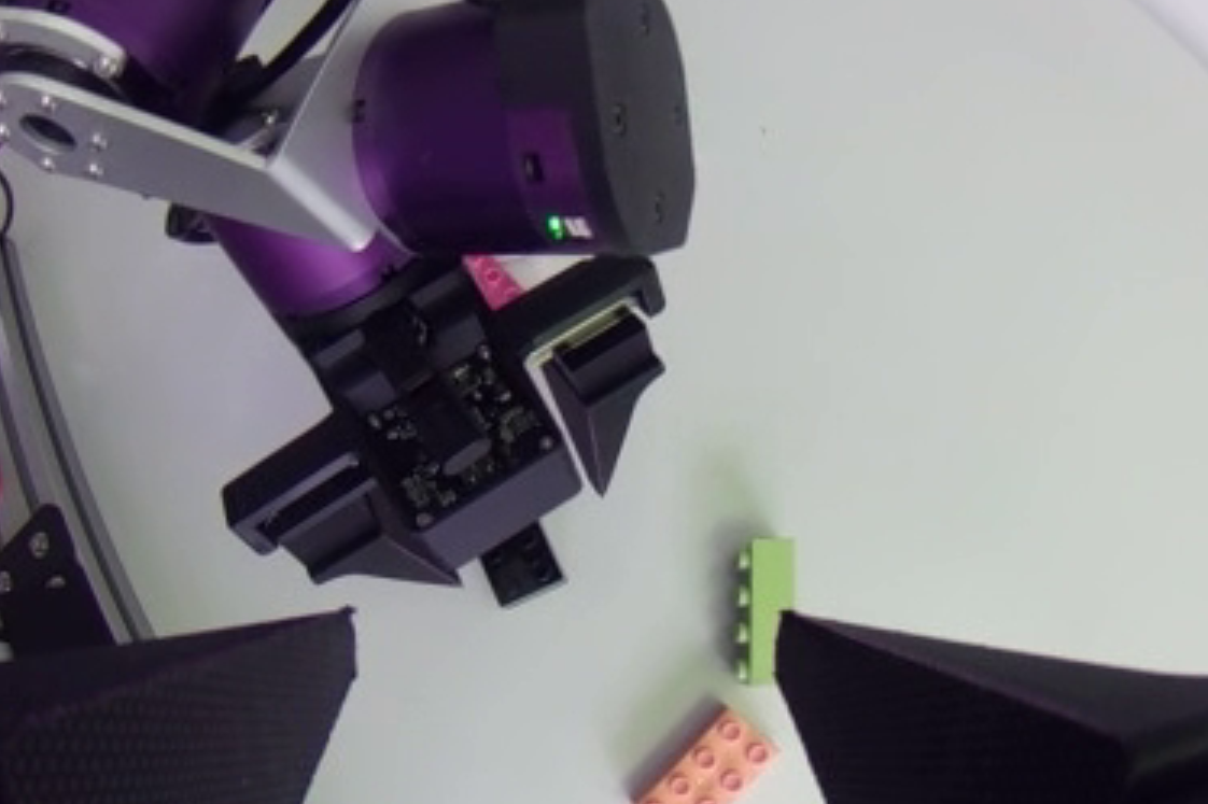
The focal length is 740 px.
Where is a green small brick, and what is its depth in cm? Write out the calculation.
Pixel: (773, 553)
Endpoints: (762, 683), (768, 541)
Size in the image = sqrt((768 - 762)**2 + (683 - 541)**2) = 142 px
Actual size ~ 6.0 cm
Depth = focal length * actual size / size in the image = 740 * 6.0 / 142 = 31.3 cm
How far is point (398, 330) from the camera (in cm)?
18.5
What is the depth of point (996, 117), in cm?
38.6
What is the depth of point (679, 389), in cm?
35.7
